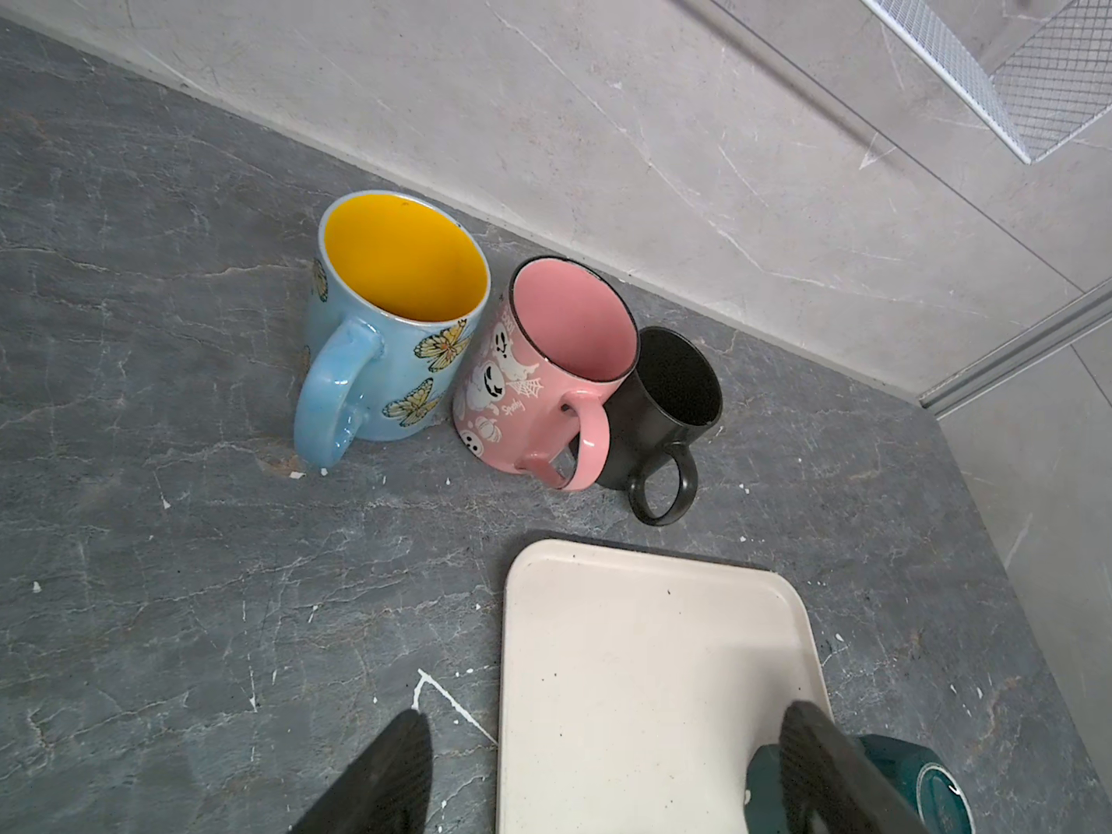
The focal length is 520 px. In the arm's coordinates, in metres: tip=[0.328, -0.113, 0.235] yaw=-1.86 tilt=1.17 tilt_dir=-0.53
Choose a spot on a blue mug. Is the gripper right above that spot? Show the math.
Blue mug: at (367, 319)
Spot straight below the gripper: (371, 818)
Offset right in the image ≈ -0.067 m
Offset up in the image ≈ 0.176 m
Image right, in the arm's axes = (cos(yaw), sin(yaw)) = (cos(-1.86), sin(-1.86)) = (-0.285, -0.958)
Image up, in the arm's axes = (-sin(yaw), cos(yaw)) = (0.958, -0.285)
Move = offset right * image right + offset up * image up = -0.067 * (-0.285, -0.958) + 0.176 * (0.958, -0.285) = (0.188, 0.014) m
Goal = tip + move = (0.328, -0.113) + (0.188, 0.014) = (0.516, -0.099) m
Distance to move = sqrt(0.188^2 + 0.014^2) = 0.189 m
Lined up (within 0.02 m)? 0.189 >= 0.02, so no
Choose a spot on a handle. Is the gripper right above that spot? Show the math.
Handle: at (331, 417)
Spot straight below the gripper: (371, 818)
Offset right in the image ≈ -0.069 m
Offset up in the image ≈ 0.138 m
Image right, in the arm's axes = (cos(yaw), sin(yaw)) = (cos(-1.86), sin(-1.86)) = (-0.285, -0.958)
Image up, in the arm's axes = (-sin(yaw), cos(yaw)) = (0.958, -0.285)
Move = offset right * image right + offset up * image up = -0.069 * (-0.285, -0.958) + 0.138 * (0.958, -0.285) = (0.152, 0.027) m
Goal = tip + move = (0.328, -0.113) + (0.152, 0.027) = (0.480, -0.086) m
Distance to move = sqrt(0.152^2 + 0.027^2) = 0.154 m
Lined up (within 0.02 m)? 0.154 >= 0.02, so no
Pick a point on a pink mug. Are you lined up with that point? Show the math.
Pink mug: at (549, 410)
Spot straight below the gripper: (371, 818)
Offset right in the image ≈ 0.036 m
Offset up in the image ≈ 0.183 m
Image right, in the arm's axes = (cos(yaw), sin(yaw)) = (cos(-1.86), sin(-1.86)) = (-0.285, -0.958)
Image up, in the arm's axes = (-sin(yaw), cos(yaw)) = (0.958, -0.285)
Move = offset right * image right + offset up * image up = 0.036 * (-0.285, -0.958) + 0.183 * (0.958, -0.285) = (0.165, -0.087) m
Goal = tip + move = (0.328, -0.113) + (0.165, -0.087) = (0.493, -0.200) m
Distance to move = sqrt(0.165^2 + (-0.087)^2) = 0.187 m
Lined up (within 0.02 m)? 0.187 >= 0.02, so no
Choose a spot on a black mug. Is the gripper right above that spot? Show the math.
Black mug: at (679, 394)
Spot straight below the gripper: (371, 818)
Offset right in the image ≈ 0.150 m
Offset up in the image ≈ 0.257 m
Image right, in the arm's axes = (cos(yaw), sin(yaw)) = (cos(-1.86), sin(-1.86)) = (-0.285, -0.958)
Image up, in the arm's axes = (-sin(yaw), cos(yaw)) = (0.958, -0.285)
Move = offset right * image right + offset up * image up = 0.150 * (-0.285, -0.958) + 0.257 * (0.958, -0.285) = (0.203, -0.217) m
Goal = tip + move = (0.328, -0.113) + (0.203, -0.217) = (0.531, -0.330) m
Distance to move = sqrt(0.203^2 + (-0.217)^2) = 0.297 m
Lined up (within 0.02 m)? 0.297 >= 0.02, so no
